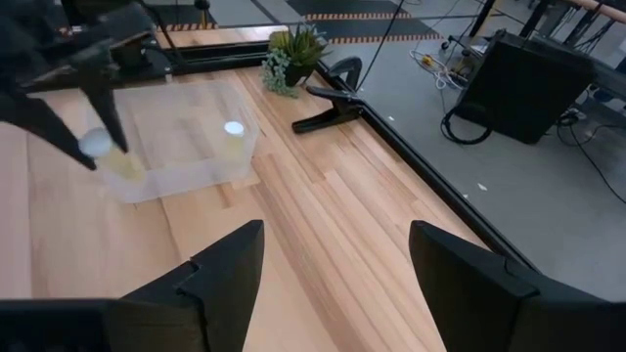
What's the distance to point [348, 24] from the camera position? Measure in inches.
128.2
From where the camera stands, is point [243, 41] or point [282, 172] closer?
point [282, 172]
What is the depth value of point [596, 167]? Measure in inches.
87.4
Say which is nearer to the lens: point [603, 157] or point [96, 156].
point [96, 156]
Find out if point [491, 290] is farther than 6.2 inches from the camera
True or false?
False
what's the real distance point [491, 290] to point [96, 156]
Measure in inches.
12.0
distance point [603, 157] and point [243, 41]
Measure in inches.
111.6
